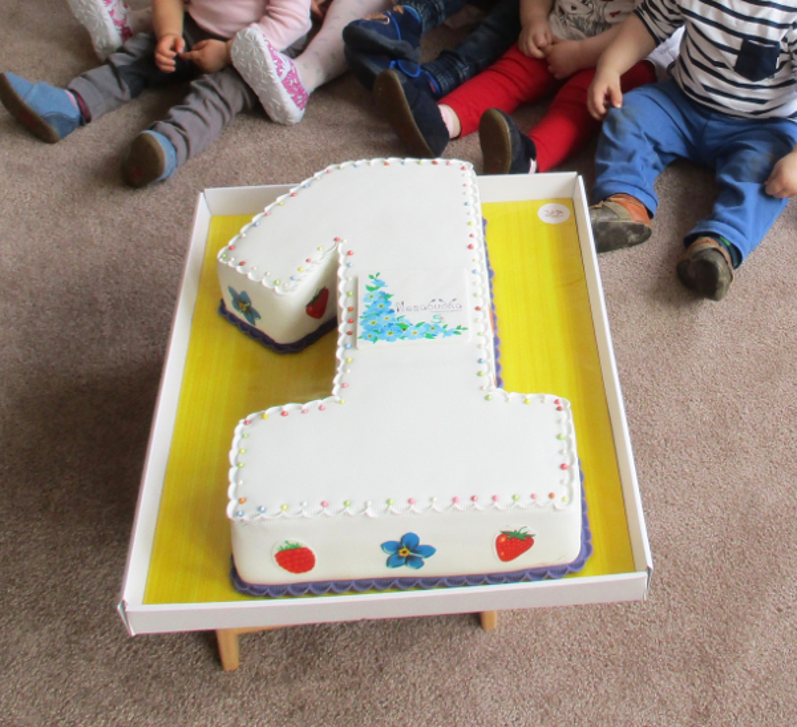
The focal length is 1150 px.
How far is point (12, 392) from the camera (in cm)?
127.0
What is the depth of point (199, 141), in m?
1.497
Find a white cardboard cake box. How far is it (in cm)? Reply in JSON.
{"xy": [397, 600], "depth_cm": 94.3}
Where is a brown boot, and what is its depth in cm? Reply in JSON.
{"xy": [619, 222], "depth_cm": 134.2}
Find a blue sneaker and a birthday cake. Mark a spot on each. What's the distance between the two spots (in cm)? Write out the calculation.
Blue sneaker: pixel (380, 64), depth ≈ 150.7 cm
Birthday cake: pixel (389, 399), depth ≈ 98.3 cm
Difference in the image plane ≈ 42.3 cm
Depth difference = 150.7 − 98.3 = 52.4 cm
Total distance = √(difference in the image plane² + depth difference²) = √(42.3² + 52.4²) = 67.3 cm
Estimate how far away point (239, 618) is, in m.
0.947
